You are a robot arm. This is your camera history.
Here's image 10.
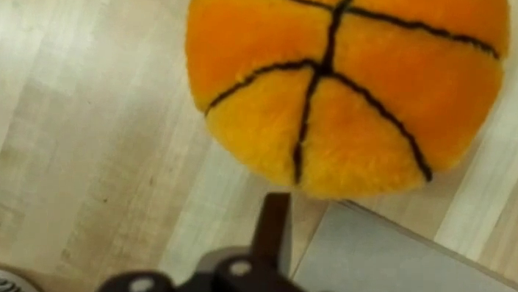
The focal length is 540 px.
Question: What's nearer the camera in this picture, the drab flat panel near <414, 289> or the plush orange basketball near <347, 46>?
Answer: the plush orange basketball

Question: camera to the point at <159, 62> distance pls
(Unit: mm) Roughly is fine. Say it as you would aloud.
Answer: three hundred millimetres

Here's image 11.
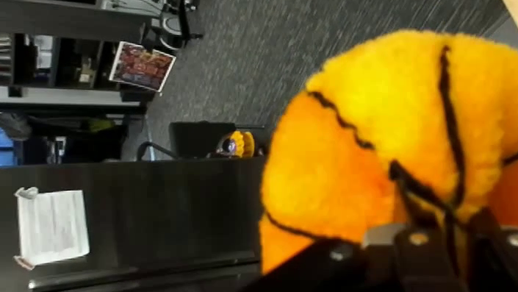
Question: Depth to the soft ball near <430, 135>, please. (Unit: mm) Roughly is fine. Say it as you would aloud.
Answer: one hundred forty-one millimetres

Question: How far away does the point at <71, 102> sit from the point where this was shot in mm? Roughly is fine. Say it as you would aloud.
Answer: five thousand two hundred ninety-three millimetres

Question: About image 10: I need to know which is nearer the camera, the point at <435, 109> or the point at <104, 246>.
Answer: the point at <435, 109>

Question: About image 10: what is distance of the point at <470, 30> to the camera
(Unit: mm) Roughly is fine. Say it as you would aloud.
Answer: one hundred eighty-one millimetres

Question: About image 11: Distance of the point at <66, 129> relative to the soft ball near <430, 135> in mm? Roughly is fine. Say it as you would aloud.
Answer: five thousand seven hundred ninety-five millimetres

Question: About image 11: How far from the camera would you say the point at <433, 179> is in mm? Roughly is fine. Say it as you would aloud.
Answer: one hundred thirty-eight millimetres

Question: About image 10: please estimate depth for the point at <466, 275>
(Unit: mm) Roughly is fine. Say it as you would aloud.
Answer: two hundred seventy-two millimetres

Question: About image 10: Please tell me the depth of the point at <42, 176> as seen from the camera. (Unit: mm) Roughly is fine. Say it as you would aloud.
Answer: three hundred nineteen millimetres

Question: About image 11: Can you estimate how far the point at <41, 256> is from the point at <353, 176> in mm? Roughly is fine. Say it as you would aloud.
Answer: one thousand nine hundred fifty-seven millimetres

